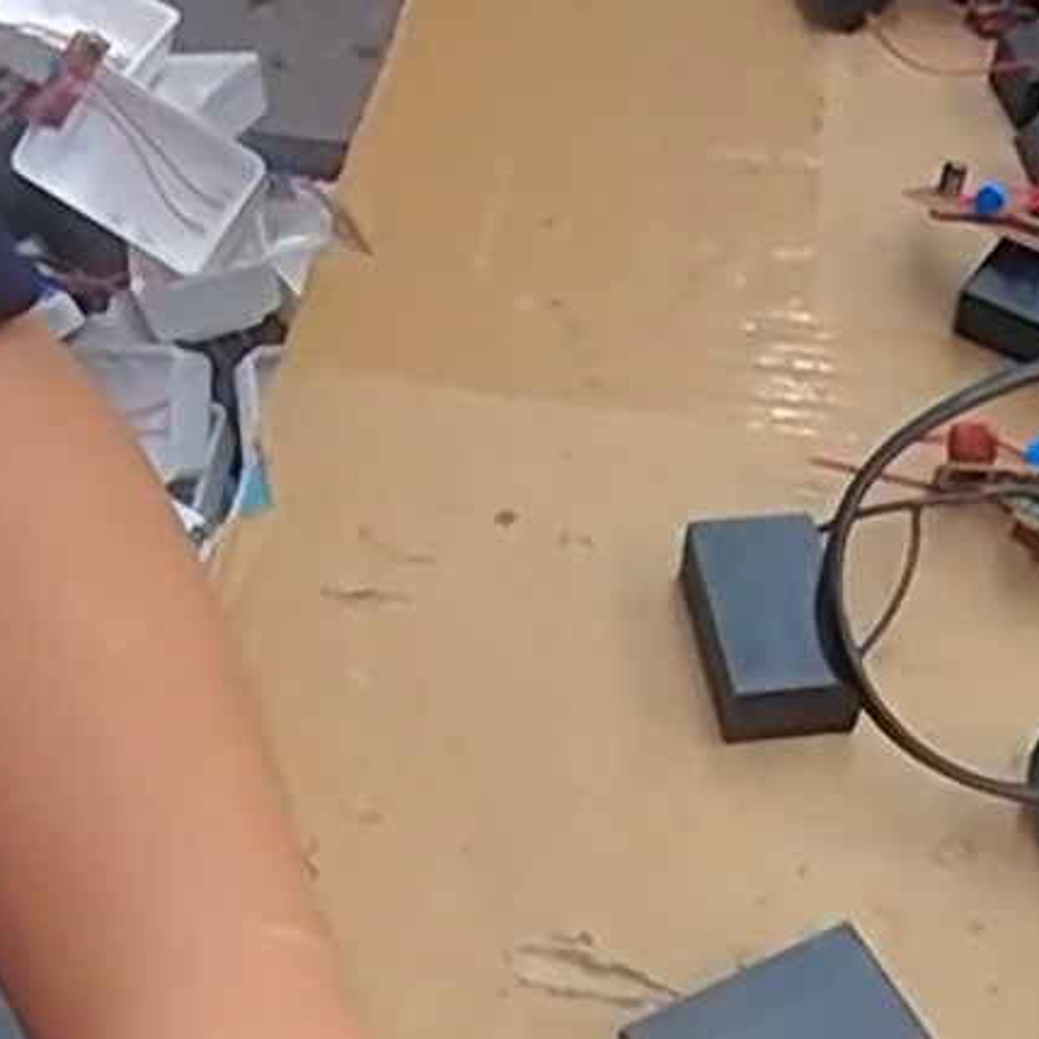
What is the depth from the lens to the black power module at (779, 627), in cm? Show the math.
Edge pixels: (741, 517), (790, 736)
Real span parallel to the image plane: about 4.8 cm
Apparent span = sqrt((790 - 741)^2 + (736 - 517)^2) = 224 px
Focal length: about 1710 px
Depth = focal length * real span / apparent span = 1710 * 4.8 / 224 = 36.6 cm
